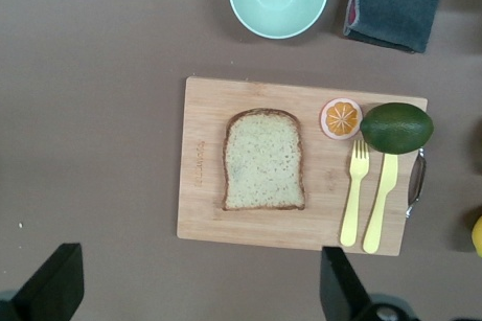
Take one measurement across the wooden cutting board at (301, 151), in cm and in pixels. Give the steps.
Physical span ~ 23.9 cm
Edges: (293, 247), (307, 86)
Span in pixels = sqrt((307 - 293)**2 + (247 - 86)**2) = 162 px
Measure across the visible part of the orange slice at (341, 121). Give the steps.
Physical span ~ 5.7 cm
Edges: (341, 98), (341, 139)
Span in pixels = 139 - 98 = 41 px
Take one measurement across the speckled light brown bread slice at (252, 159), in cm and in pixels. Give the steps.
Physical span ~ 10.7 cm
Edges: (224, 159), (302, 159)
Span in pixels = 302 - 224 = 78 px
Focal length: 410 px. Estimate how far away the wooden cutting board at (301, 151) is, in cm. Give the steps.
Distance = focal length * physical span / span in pixels = 410 * 23.9 / 162 = 60.5 cm
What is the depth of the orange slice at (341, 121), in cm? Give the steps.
Distance = focal length * physical span / span in pixels = 410 * 5.7 / 41 = 57.0 cm
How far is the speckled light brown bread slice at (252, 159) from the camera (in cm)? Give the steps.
Distance = focal length * physical span / span in pixels = 410 * 10.7 / 78 = 56.2 cm
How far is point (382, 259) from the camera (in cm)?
60.9
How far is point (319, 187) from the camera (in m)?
0.578
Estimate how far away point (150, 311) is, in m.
0.634
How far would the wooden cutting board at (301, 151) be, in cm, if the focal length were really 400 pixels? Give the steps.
Distance = focal length * physical span / span in pixels = 400 * 23.9 / 162 = 59.0 cm
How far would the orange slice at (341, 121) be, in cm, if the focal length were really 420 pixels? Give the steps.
Distance = focal length * physical span / span in pixels = 420 * 5.7 / 41 = 58.4 cm
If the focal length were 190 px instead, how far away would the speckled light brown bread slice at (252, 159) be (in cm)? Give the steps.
Distance = focal length * physical span / span in pixels = 190 * 10.7 / 78 = 26.1 cm
